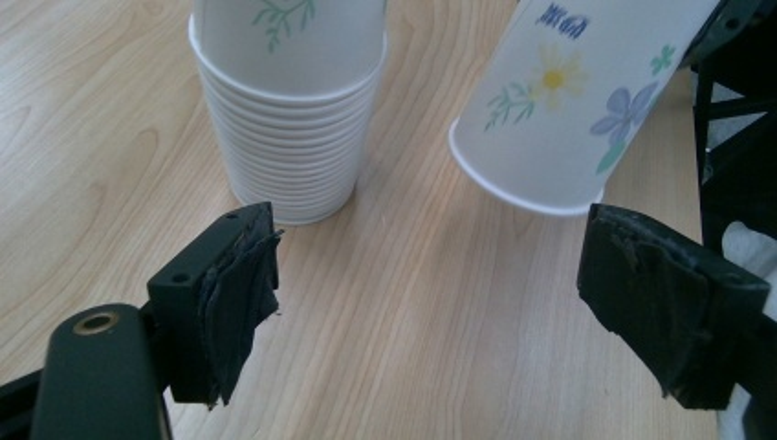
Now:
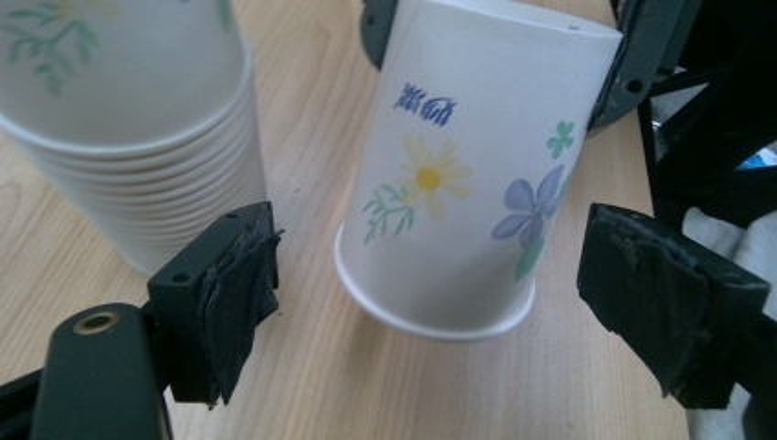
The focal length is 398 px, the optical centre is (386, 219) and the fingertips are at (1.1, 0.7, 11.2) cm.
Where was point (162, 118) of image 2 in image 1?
[326, 79]
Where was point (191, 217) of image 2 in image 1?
[311, 165]
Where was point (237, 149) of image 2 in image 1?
[359, 116]
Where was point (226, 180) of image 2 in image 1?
[346, 139]
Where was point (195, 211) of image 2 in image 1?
[316, 161]
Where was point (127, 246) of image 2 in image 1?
[249, 181]
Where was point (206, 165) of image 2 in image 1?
[336, 124]
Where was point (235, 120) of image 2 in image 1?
[364, 94]
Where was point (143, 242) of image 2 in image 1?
[266, 180]
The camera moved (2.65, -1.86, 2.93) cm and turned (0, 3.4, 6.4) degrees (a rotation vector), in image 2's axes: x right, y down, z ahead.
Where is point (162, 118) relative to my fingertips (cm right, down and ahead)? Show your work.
Match in image 1: (326, 79)
Lens distortion: small
With the camera's turn undone = (326, 79) rotated by (0, -3.4, -6.4) degrees = (286, 86)
Disparity in x = 286 - 162 = 124 px
Pixels from centre = 286 - 386 = -100 px
Depth = (focal length * move right - pixels from centre * move ahead) / disparity = (398 * 2.65 - (-100) * 2.93) / 124 = (1054.7 - (-293)) / 124 = 1347.7 / 124 = 10.9 cm
Right of the camera = (x - centre x) * depth / focal length = (162 - 386) * 10.9 / 398 = -6.1 cm
Down from the camera = (y - centre y) * depth / focal length = (118 - 219) * 10.9 / 398 = -2.8 cm
Offset = (right, down, depth) - fingertips = (-6.1, -2.8, 10.9) - (1.1, 0.7, 11.2) = (-7.2, -3.5, -0.3) cm
Between the fingers? no
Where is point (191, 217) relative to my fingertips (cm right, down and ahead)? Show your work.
Match in image 1: (311, 165)
Lens distortion: small
With the camera's turn undone = (311, 165) rotated by (0, -3.4, -6.4) degrees = (281, 174)
Disparity in x = 281 - 191 = 90 px
Pixels from centre = 281 - 386 = -105 px
Depth = (focal length * move right - pixels from centre * move ahead) / disparity = (398 * 2.65 - (-105) * 2.93) / 90 = (1054.7 - (-307.65)) / 90 = 1362.35 / 90 = 15.1 cm
Right of the camera = (x - centre x) * depth / focal length = (191 - 386) * 15.1 / 398 = -7.4 cm
Down from the camera = (y - centre y) * depth / focal length = (217 - 219) * 15.1 / 398 = -0.1 cm
Offset = (right, down, depth) - fingertips = (-7.4, -0.1, 15.1) - (1.1, 0.7, 11.2) = (-8.5, -0.8, 3.9) cm
Between the fingers? no
